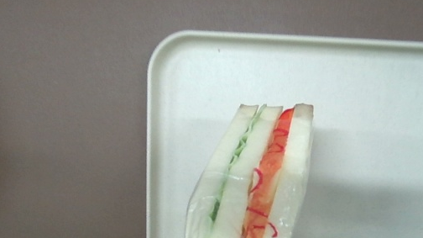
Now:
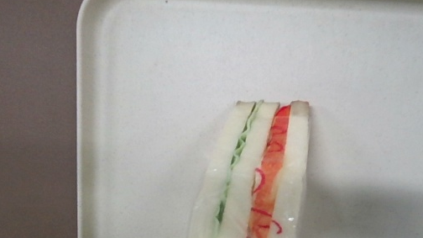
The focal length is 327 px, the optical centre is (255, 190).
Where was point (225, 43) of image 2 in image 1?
[267, 83]
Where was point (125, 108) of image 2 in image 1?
[185, 135]
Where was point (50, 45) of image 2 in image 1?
[121, 86]
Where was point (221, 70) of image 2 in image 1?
[264, 104]
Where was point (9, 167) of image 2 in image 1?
[84, 185]
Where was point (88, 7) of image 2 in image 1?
[156, 57]
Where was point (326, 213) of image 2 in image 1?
[350, 215]
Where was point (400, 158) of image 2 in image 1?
[407, 170]
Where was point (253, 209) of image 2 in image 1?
moved
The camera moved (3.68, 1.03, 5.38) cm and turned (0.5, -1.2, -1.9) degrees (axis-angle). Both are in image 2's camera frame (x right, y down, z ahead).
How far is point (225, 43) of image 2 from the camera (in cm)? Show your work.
In image 1: (267, 83)
Lens distortion: small
Without the rotation = (267, 83) rotated by (-0.5, 1.2, 1.9) degrees = (277, 87)
Shift in x = 277 - 225 = 52 px
Pixels from centre = 277 - 255 = 22 px
Depth = (focal length × move right - pixels from centre × move ahead) / shift = (327 × 3.68 - 22 × 5.38) / 52 = (1203.36 - 118.36) / 52 = 1085 / 52 = 20.9 cm
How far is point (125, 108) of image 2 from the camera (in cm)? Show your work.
In image 1: (185, 135)
Lens distortion: small
Without the rotation = (185, 135) rotated by (-0.5, 1.2, 1.9) degrees = (194, 136)
Shift in x = 194 - 125 = 69 px
Pixels from centre = 194 - 255 = -61 px
Depth = (focal length × move right - pixels from centre × move ahead) / shift = (327 × 3.68 - (-61) × 5.38) / 69 = (1203.36 - (-328.18)) / 69 = 1531.54 / 69 = 22.2 cm
